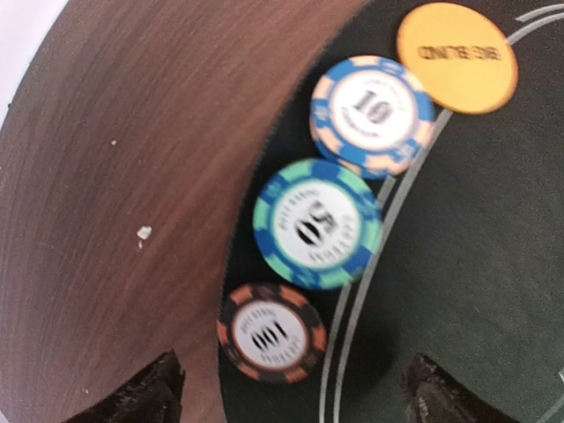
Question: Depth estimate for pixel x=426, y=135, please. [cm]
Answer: 8.9 cm

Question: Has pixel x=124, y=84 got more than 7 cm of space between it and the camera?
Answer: yes

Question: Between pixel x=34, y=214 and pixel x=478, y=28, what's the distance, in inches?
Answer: 10.0 in

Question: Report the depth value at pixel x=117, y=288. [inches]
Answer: 5.0 in

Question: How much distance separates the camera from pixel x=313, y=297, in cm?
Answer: 10.7 cm

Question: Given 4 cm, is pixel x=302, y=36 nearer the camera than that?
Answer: no

